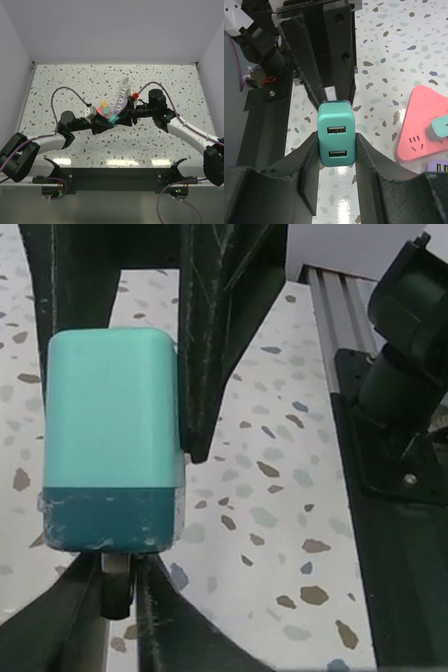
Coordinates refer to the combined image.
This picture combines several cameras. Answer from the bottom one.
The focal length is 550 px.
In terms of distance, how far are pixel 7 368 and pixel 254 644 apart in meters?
0.300

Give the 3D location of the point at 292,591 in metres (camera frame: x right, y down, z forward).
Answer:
(0.043, 0.093, 0.356)

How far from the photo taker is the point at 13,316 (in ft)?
1.643

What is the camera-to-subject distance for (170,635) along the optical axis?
83 millimetres

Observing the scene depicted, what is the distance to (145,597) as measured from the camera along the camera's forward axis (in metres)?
0.099

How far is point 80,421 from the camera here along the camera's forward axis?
10.4 cm

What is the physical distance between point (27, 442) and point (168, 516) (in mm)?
315

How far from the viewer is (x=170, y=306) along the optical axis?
0.581 meters

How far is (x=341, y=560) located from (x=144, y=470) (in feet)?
1.004

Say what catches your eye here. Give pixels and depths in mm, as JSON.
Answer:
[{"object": "plug", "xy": [111, 439], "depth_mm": 104}]

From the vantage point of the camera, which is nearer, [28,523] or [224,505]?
[28,523]

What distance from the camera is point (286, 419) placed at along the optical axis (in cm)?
48.5

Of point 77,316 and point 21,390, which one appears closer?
point 77,316

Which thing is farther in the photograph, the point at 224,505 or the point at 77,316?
the point at 224,505

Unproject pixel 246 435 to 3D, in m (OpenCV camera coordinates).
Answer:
(0.017, -0.010, 0.458)

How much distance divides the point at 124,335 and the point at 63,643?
60 millimetres

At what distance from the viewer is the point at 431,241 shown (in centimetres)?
40.3

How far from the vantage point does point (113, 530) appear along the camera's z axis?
10.4 cm
